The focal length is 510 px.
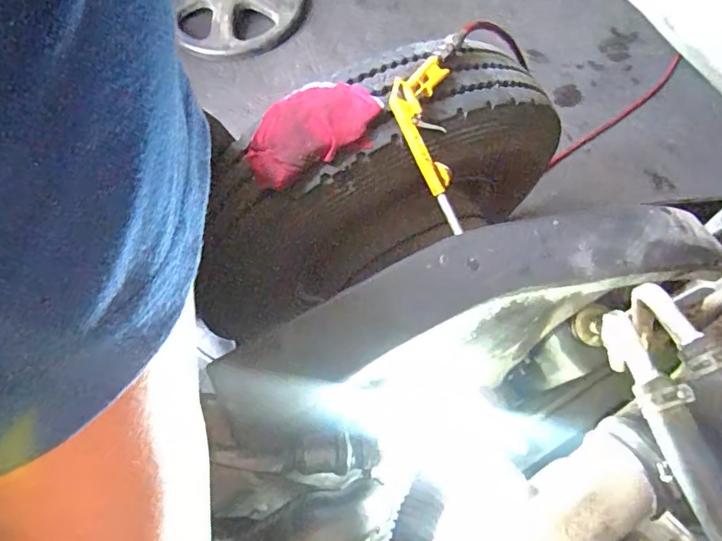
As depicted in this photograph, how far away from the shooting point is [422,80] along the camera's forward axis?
0.637m

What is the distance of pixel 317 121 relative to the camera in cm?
63.3

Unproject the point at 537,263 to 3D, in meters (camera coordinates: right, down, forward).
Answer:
(0.151, -0.007, 0.435)

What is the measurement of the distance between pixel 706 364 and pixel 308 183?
0.462 meters

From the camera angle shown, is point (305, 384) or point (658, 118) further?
point (658, 118)

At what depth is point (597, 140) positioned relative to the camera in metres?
1.451

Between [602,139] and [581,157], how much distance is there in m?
0.089

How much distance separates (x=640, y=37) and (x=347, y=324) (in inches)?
64.84

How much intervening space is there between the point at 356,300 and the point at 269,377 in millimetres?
92

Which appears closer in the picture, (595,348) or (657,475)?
(657,475)

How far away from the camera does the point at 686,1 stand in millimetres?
596

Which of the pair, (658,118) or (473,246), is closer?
(473,246)

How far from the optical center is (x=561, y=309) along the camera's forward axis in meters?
0.446

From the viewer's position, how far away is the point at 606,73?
154.4 cm

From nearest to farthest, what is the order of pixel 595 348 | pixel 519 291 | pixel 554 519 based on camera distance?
pixel 554 519 → pixel 519 291 → pixel 595 348

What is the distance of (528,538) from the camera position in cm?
36.2

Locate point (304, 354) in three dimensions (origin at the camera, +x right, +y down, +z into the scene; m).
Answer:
(-0.045, 0.065, 0.422)

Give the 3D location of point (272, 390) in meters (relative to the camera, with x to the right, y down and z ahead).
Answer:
(-0.068, 0.090, 0.406)

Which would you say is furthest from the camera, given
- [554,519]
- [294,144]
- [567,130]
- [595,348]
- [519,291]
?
[567,130]

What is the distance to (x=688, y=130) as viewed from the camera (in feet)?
4.618

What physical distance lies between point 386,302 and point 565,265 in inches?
6.08

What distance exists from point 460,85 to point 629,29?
124.2cm

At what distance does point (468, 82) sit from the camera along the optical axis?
2.265ft
